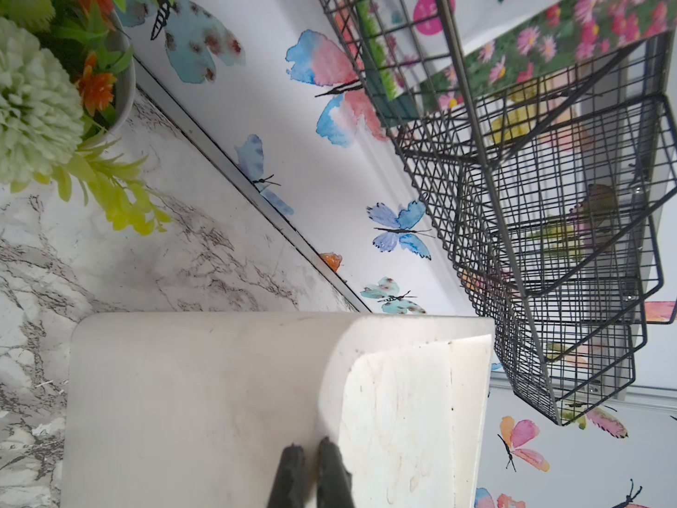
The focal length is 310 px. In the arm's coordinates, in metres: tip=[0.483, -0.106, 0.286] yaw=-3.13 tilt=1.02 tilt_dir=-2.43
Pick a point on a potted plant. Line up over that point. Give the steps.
Potted plant: at (7, 79)
Going straight down, the gripper lands at: (244, 441)
Error right in the image ≈ -0.062 m
Error up in the image ≈ 0.130 m
Image right, in the arm's axes = (cos(yaw), sin(yaw)) = (cos(-3.13), sin(-3.13)) = (-1.000, -0.012)
Image up, in the arm's axes = (-sin(yaw), cos(yaw)) = (0.012, -1.000)
Move = error right * image right + error up * image up = -0.062 * (-1.000, -0.012) + 0.130 * (0.012, -1.000) = (0.064, -0.129) m
Goal = tip + move = (0.483, -0.106) + (0.064, -0.129) = (0.547, -0.235) m
Distance to move = sqrt(0.064^2 + (-0.129)^2) = 0.144 m
Lined up to begin with (within 0.02 m)? 0.144 >= 0.02, so no
